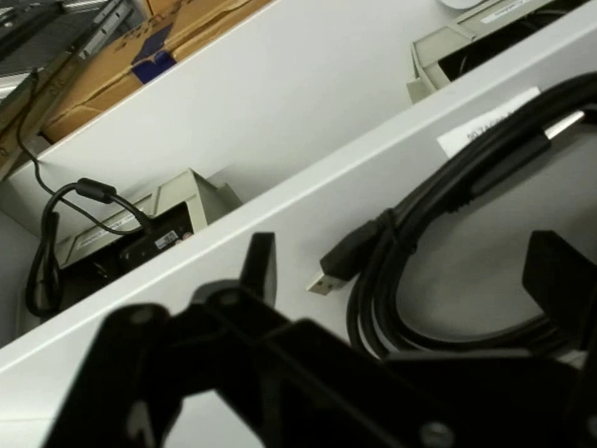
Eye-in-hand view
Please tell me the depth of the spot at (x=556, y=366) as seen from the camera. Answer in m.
0.09 m
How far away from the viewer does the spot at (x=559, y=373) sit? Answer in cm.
9 cm
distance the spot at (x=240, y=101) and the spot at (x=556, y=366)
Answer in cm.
47 cm
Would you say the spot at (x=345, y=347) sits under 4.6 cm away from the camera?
No
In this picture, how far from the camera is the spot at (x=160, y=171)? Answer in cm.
54 cm
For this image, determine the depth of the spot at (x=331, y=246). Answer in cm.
21 cm
